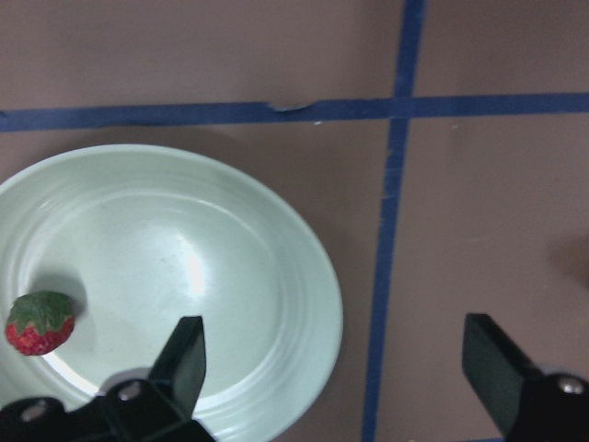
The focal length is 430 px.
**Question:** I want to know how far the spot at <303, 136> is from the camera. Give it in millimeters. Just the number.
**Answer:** 209

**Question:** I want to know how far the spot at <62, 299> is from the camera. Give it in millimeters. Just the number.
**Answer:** 221

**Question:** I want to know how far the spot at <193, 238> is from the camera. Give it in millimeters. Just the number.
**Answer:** 220

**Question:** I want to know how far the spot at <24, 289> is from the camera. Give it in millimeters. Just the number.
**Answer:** 223

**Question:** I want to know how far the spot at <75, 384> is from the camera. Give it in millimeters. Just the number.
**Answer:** 250

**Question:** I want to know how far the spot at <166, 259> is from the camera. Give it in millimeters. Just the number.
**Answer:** 225

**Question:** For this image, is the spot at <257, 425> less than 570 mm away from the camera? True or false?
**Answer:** True

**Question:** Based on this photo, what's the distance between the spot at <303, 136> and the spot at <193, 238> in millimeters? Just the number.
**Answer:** 76

